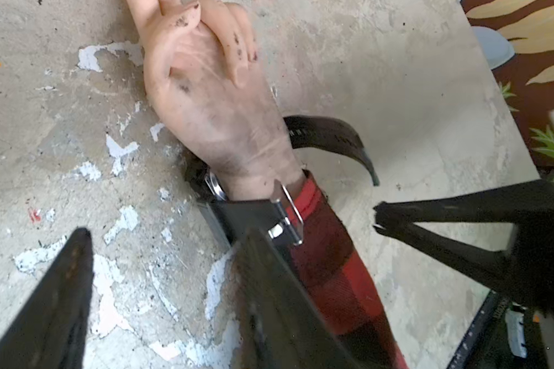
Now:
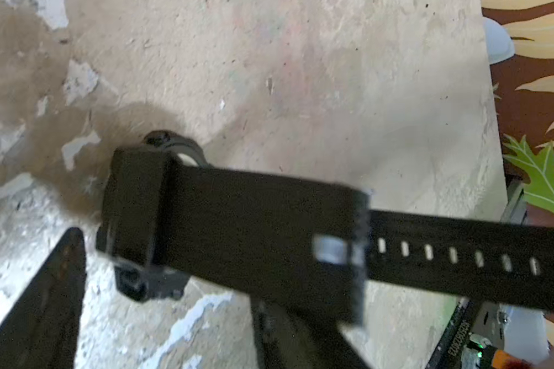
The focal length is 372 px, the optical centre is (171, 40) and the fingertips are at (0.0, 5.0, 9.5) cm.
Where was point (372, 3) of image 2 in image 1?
[349, 28]
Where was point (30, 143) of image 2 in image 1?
[134, 126]
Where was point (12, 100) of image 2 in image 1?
[123, 104]
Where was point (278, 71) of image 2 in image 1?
[278, 81]
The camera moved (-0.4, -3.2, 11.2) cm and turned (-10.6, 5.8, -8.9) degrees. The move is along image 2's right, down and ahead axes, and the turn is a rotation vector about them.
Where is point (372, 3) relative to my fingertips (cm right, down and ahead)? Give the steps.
In image 1: (349, 28)
Lens distortion: small
Corrected for the turn = (349, 28) rotated by (10.6, -5.8, 8.9) degrees = (312, -15)
Parallax in x = 312 - 372 = -60 px
Pixels from centre = 312 - 171 = 141 px
Depth = (focal length * move right - pixels from centre * move ahead) / parallax = (372 * (-0.4) - 141 * 11.2) / (-60) = (-148.8 - 1579.2) / (-60) = -1728 / (-60) = 28.8 cm
Right of the camera: about 15.6 cm
Down from the camera: about -2.7 cm
From the fingertips = (right, down, depth) - fingertips = (15.6, -2.7, 28.8) - (0.0, 5.0, 9.5) = (15.6, -7.7, 19.3) cm
Between the fingers? no
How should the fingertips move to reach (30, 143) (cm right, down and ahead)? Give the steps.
In image 1: (134, 126)
Lens distortion: small
Corrected for the turn = (134, 126) rotated by (10.6, -5.8, 8.9) degrees = (89, 47)
Parallax in y = 47 - 143 = -96 px
Pixels from centre = 47 - 40 = 7 px
Depth = (focal length * move down - pixels from centre * move ahead) / parallax = (372 * (-3.2) - 7 * 11.2) / (-96) = (-1190.4 - 78.4) / (-96) = -1268.8 / (-96) = 13.2 cm
Right of the camera: about -5.0 cm
Down from the camera: about 3.4 cm
From the fingertips = (right, down, depth) - fingertips = (-5.0, 3.4, 13.2) - (0.0, 5.0, 9.5) = (-5.0, -1.6, 3.7) cm
Between the fingers? no
